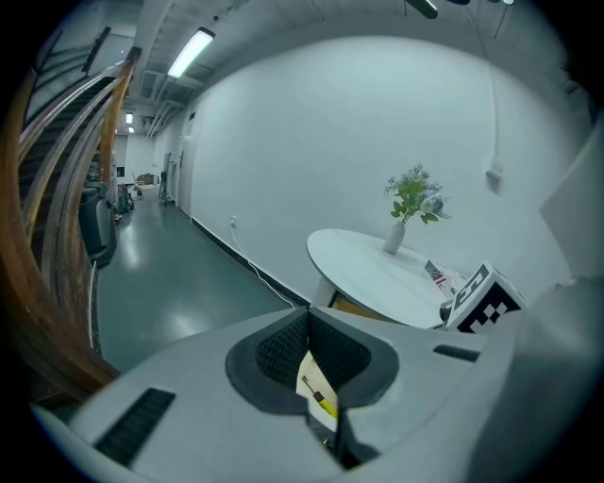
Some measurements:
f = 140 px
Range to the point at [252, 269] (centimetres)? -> Maybe 127.5 cm.
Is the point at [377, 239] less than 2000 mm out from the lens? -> Yes.
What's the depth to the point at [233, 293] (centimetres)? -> I'd say 101.5 cm.
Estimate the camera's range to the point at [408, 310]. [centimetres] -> The depth is 21.6 cm.
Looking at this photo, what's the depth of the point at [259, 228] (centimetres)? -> The depth is 114.2 cm.
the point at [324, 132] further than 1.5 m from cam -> No.
